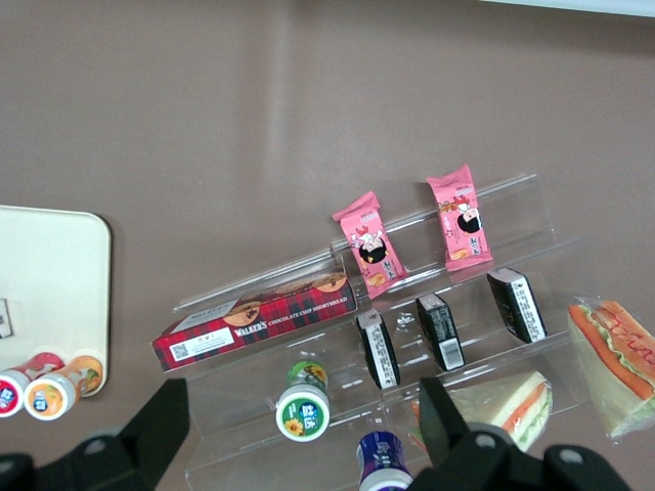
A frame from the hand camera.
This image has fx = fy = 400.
What's the camera depth reading for the point at (415, 28) in m? Leave out the unit.
0.523
What's the distance from my viewpoint to the point at (192, 175) in m? Leave out the unit.
0.544
how far away is the point at (421, 154) from the camera in this shot
(Unit: m) Leave out the unit.
0.540
distance from camera to the point at (82, 233) in m? Leave out the unit.
0.549
I'm wondering how far the point at (82, 233) is from the point at (234, 96). (Unit: m) Leave out the unit.
0.287
